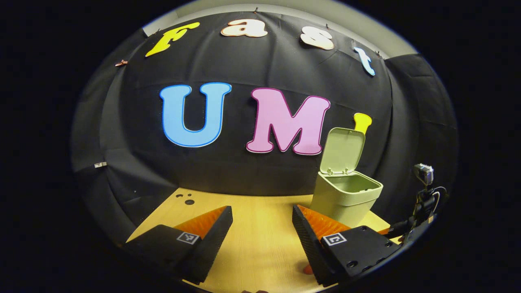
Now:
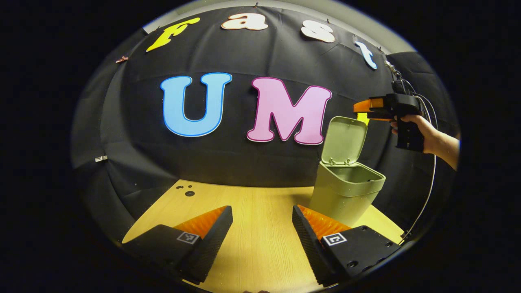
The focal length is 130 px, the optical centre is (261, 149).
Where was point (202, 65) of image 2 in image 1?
[202, 74]
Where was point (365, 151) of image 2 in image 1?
[363, 159]
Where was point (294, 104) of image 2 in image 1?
[292, 115]
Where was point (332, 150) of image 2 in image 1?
[330, 160]
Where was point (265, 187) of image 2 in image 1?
[265, 196]
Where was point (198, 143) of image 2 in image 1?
[198, 153]
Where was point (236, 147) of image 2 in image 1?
[236, 158]
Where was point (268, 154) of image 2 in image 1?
[268, 164]
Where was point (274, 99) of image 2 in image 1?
[273, 110]
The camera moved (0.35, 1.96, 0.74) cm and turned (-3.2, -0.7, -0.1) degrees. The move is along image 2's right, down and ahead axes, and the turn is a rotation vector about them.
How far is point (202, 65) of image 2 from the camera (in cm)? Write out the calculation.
Match in image 1: (202, 74)
Lens distortion: too large to triangulate
Depth by eye ≈ 38.8 cm
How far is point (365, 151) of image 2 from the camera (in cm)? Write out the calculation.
Match in image 1: (363, 159)
Lens distortion: too large to triangulate
Depth by eye ≈ 60.9 cm
